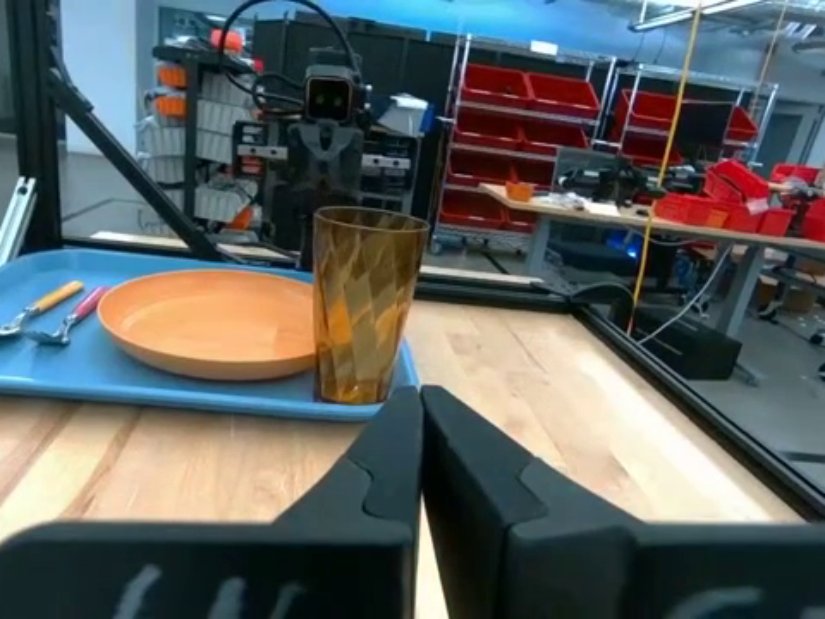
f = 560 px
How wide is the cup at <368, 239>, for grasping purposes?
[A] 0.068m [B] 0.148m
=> [A]
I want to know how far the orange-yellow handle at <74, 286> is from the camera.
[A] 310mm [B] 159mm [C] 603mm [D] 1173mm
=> [C]
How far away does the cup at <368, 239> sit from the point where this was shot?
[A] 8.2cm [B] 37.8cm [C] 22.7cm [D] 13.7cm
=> [B]
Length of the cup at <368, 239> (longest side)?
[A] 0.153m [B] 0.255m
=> [A]
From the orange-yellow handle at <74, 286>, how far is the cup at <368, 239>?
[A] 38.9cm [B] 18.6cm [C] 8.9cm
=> [A]
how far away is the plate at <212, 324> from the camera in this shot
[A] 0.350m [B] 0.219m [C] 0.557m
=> [C]
